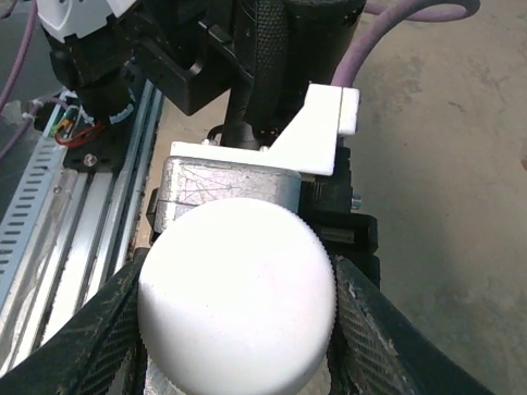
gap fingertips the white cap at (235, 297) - 0.015 m
